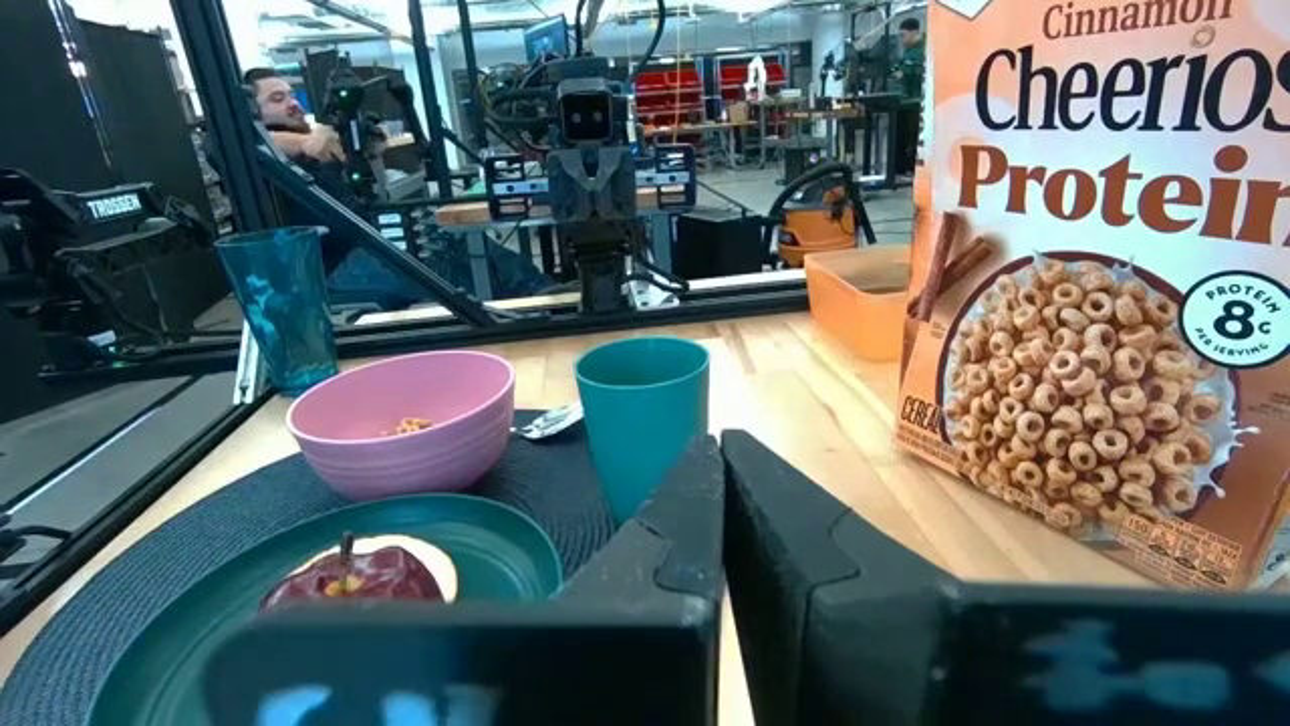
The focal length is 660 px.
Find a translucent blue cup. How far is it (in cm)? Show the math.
Location: (271, 259)
Edge pixels: (270, 231), (284, 392)
Span in pixels = sqrt((284 - 270)**2 + (392 - 231)**2) = 162 px
Physical span ~ 16.3 cm
Depth = focal length * physical span / span in pixels = 660 * 16.3 / 162 = 66.4 cm
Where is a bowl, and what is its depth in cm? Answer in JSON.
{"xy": [450, 386], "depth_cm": 51.5}
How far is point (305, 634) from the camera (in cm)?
3.5
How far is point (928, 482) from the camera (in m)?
0.418
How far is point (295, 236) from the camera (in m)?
0.623
